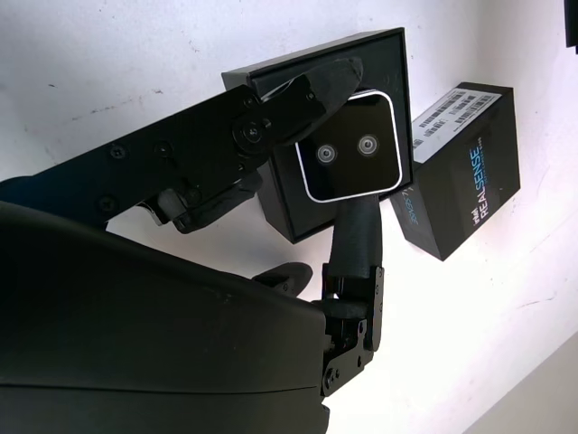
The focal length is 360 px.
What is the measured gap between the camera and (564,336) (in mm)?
629

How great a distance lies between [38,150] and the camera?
154mm

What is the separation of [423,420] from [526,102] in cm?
40.3

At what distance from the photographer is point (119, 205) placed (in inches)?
2.78

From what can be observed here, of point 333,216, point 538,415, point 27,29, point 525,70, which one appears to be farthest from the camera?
point 538,415

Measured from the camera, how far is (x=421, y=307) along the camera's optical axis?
351 millimetres

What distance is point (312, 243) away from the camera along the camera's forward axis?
0.246 metres

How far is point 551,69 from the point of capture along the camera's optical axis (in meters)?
0.310

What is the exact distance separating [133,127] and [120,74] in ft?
0.078

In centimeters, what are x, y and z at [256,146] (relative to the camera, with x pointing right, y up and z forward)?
(-1.0, 1.8, 8.9)

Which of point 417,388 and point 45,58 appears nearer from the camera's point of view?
point 45,58

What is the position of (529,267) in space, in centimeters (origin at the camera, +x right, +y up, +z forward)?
(29.5, -6.2, 44.6)

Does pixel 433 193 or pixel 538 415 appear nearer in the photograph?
pixel 433 193

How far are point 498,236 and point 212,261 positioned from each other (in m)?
0.309

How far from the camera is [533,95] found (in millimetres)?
311

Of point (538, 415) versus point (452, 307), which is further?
point (538, 415)

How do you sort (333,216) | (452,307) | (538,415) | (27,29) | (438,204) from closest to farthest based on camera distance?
1. (27,29)
2. (333,216)
3. (438,204)
4. (452,307)
5. (538,415)

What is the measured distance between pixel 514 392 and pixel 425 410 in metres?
0.262

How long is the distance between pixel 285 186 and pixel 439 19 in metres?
0.159

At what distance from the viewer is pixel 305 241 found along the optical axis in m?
0.242

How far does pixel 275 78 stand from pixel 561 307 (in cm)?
63.3

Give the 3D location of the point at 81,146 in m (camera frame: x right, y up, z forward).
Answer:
(-0.098, 0.032, 0.161)

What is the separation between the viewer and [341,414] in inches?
14.11
